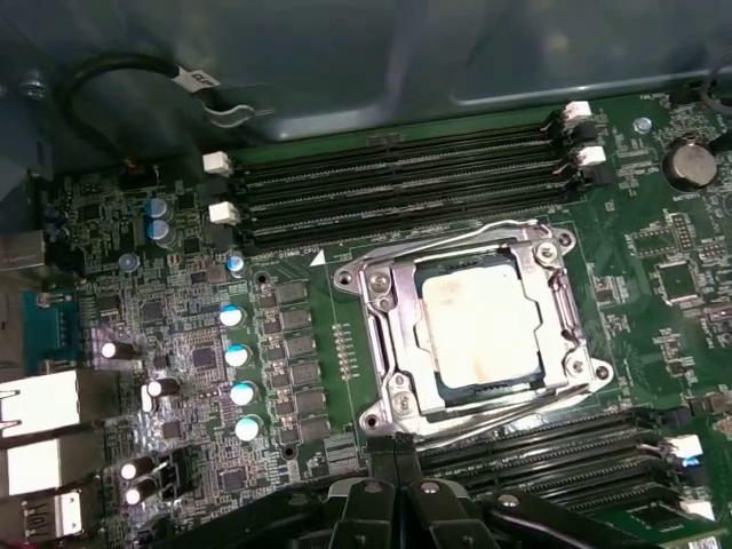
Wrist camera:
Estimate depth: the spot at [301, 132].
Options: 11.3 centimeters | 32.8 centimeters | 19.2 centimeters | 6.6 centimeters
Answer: 19.2 centimeters
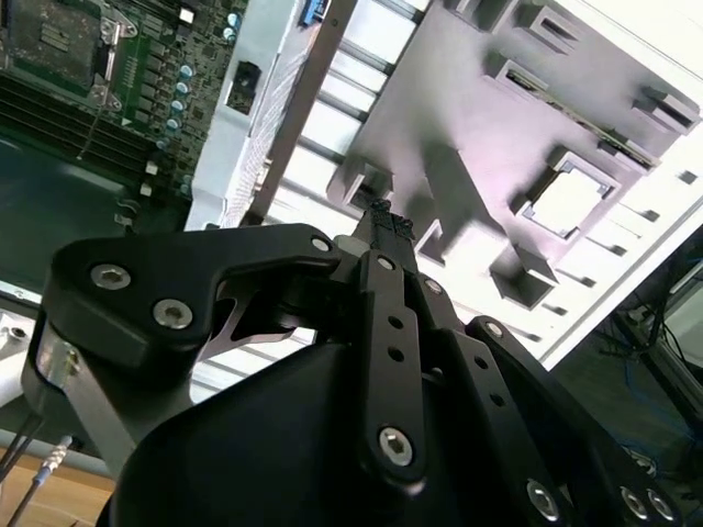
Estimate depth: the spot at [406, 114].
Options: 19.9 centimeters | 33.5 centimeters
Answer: 33.5 centimeters
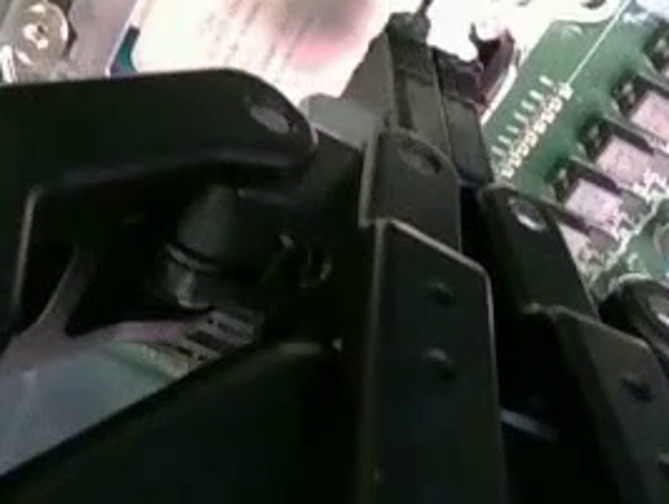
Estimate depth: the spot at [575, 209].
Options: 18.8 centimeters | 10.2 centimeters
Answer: 18.8 centimeters
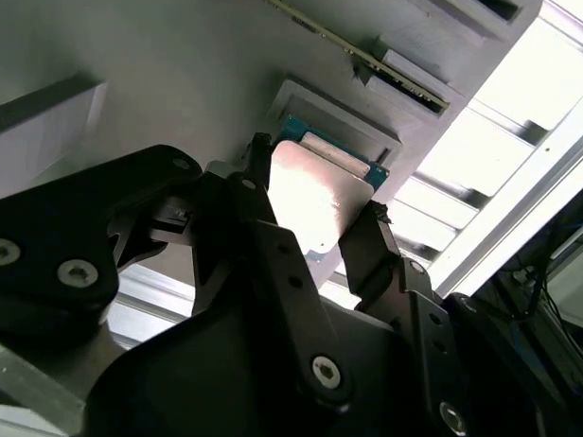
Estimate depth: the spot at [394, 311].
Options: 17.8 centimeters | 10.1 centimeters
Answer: 10.1 centimeters
